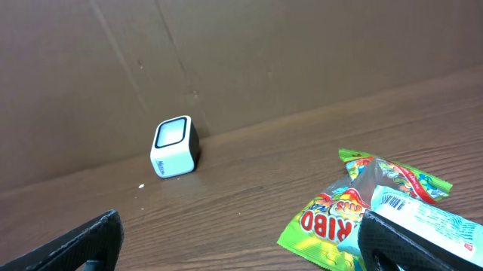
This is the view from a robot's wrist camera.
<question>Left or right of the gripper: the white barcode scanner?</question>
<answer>Left.</answer>
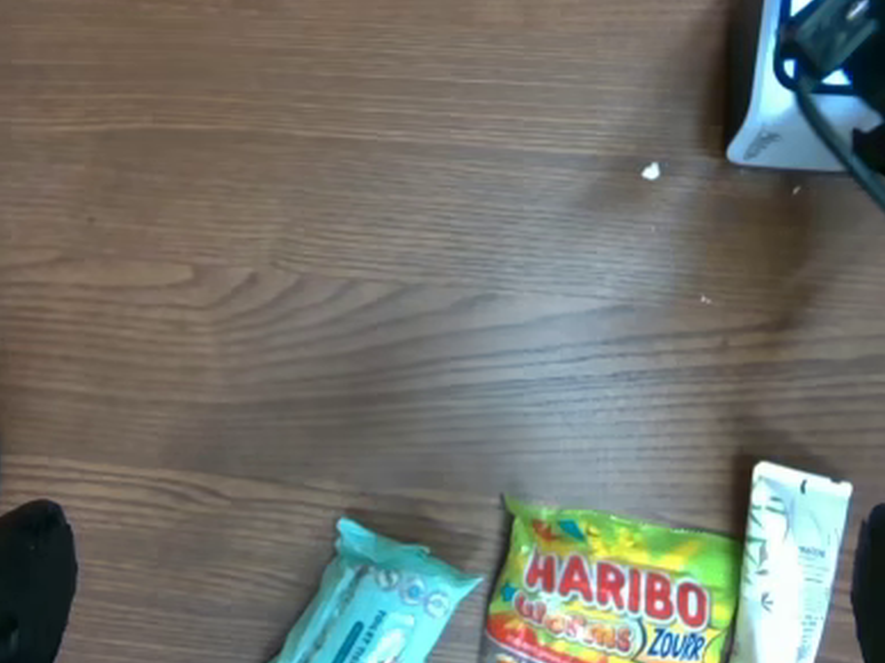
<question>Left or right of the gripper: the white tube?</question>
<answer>Right.</answer>
